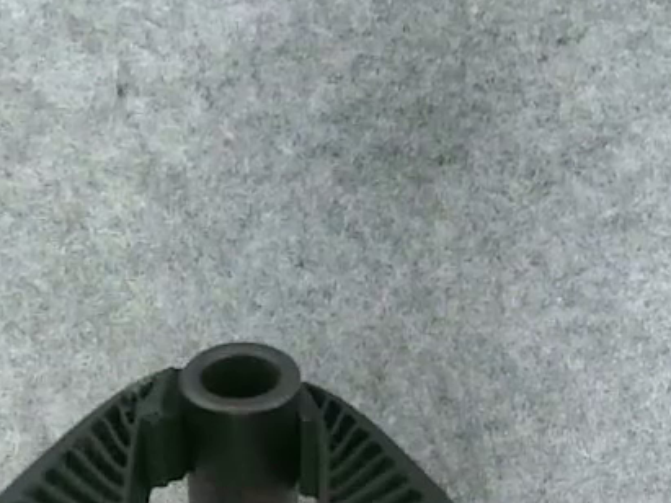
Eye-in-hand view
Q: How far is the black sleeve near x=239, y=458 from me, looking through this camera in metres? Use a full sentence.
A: The black sleeve near x=239, y=458 has a depth from the camera of 0.120 meters.
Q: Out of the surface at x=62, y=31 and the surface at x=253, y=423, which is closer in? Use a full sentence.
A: Of the surface at x=253, y=423 and the surface at x=62, y=31, the one nearer the lens is the surface at x=253, y=423.
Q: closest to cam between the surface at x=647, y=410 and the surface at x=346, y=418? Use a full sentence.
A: Between the surface at x=647, y=410 and the surface at x=346, y=418, the one that comes first in depth is the surface at x=346, y=418.
